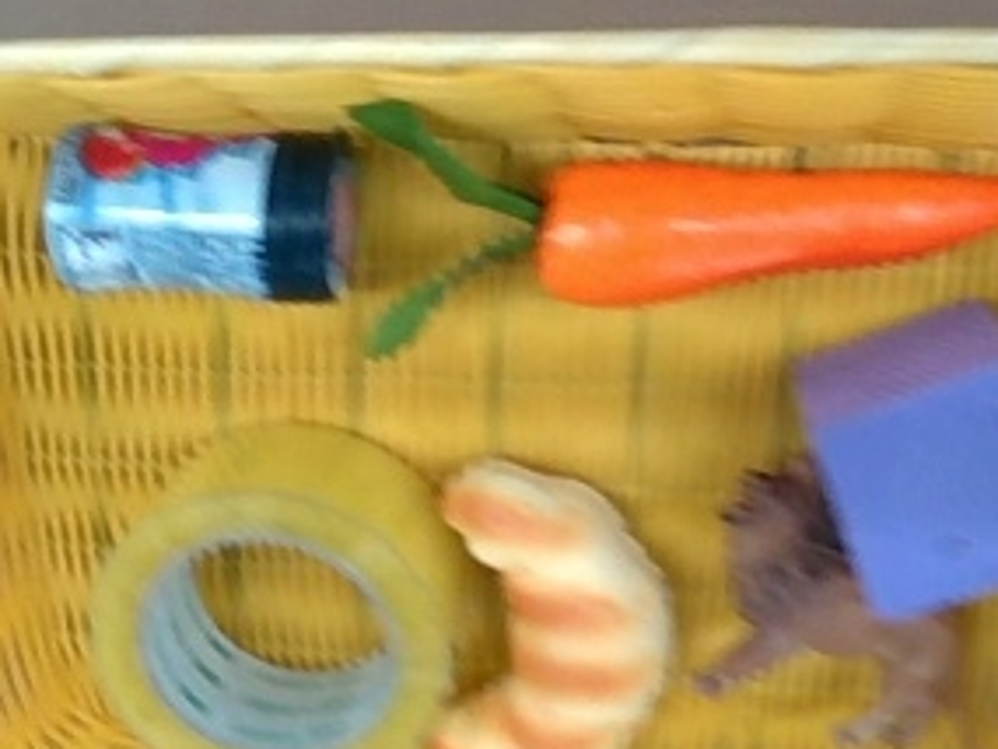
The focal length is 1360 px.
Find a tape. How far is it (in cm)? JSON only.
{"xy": [271, 729], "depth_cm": 44.0}
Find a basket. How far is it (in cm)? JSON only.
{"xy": [8, 421], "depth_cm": 45.0}
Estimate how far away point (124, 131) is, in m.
0.378
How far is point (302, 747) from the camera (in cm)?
43.3
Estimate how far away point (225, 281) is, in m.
0.377
